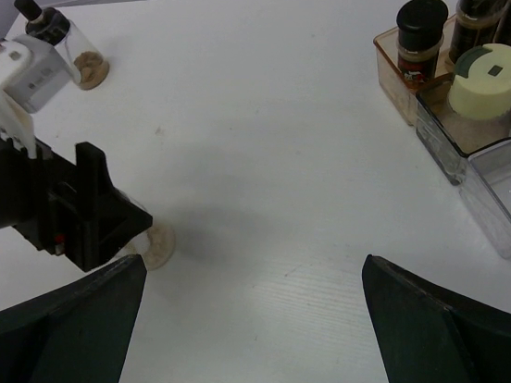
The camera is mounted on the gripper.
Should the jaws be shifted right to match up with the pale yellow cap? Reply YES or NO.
YES
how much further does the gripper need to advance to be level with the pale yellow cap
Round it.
17 cm
